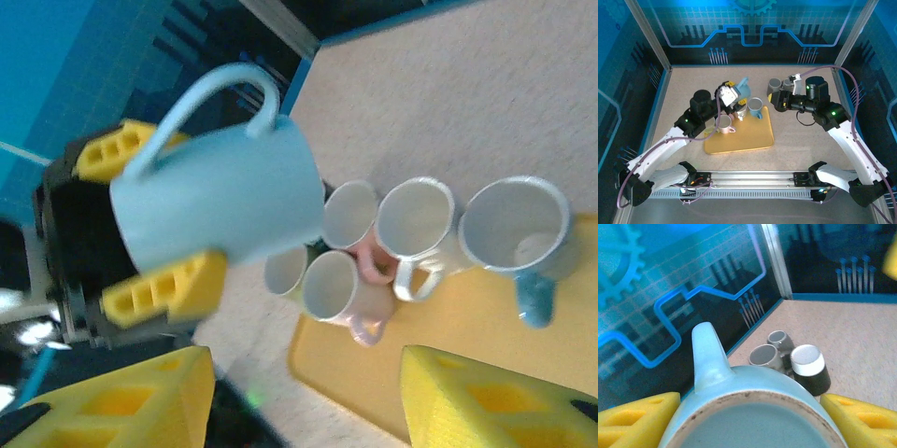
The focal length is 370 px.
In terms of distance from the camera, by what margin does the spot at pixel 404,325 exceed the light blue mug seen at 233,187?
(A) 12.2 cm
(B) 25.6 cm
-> (B)
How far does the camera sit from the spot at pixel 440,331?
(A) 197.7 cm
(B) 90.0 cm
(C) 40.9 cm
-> (C)
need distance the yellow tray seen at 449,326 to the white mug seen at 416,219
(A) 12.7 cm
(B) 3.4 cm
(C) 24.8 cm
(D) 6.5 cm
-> (A)
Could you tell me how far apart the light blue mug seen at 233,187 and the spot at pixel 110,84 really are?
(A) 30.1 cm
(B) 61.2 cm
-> (B)
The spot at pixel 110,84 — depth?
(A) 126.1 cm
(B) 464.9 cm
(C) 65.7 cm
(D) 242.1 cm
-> (C)
